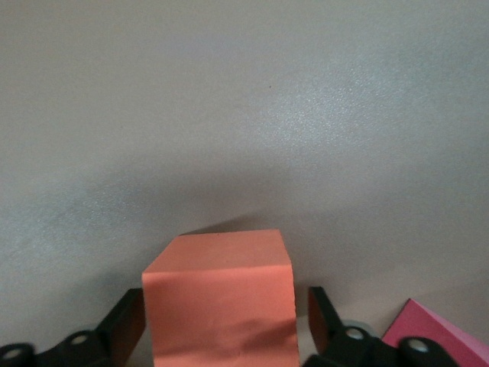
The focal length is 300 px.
(1) To reach the orange block near [218, 288], how far do I go left or right, up or down, forward or back in centimeters?
Solution: Left by 0.1 cm, up by 2.2 cm, back by 4.0 cm.
(2) To reach the pink block near [415, 321], how far do I go left or right, up or down, forward or back in centimeters?
Solution: Right by 10.8 cm, down by 1.9 cm, forward by 0.2 cm.
